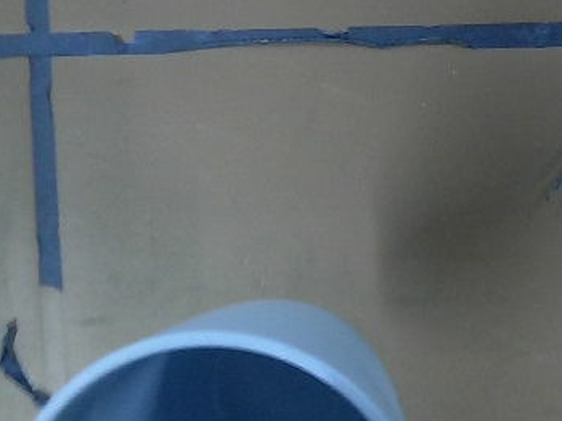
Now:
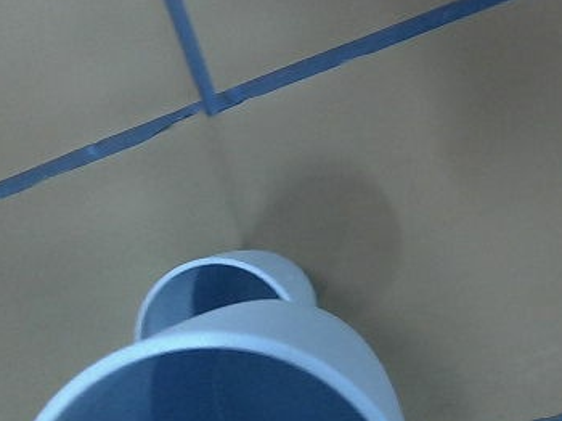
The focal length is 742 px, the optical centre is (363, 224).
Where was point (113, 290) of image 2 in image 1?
out of view
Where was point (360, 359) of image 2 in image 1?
moved
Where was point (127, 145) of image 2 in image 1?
out of view
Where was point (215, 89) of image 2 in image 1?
out of view
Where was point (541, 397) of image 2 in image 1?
out of view
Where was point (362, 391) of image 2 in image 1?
moved
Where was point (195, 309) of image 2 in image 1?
out of view
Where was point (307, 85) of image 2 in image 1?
out of view
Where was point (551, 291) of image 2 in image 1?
out of view
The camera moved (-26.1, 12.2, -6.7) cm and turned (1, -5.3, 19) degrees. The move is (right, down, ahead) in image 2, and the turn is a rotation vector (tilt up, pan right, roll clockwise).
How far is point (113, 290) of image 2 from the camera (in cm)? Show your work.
Same point in image 1: out of view, so can't triangulate
Estimated depth ~ 44.5 cm
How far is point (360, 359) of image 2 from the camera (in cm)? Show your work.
Same point in image 1: it moved, so can't triangulate
Estimated depth ~ 18.3 cm
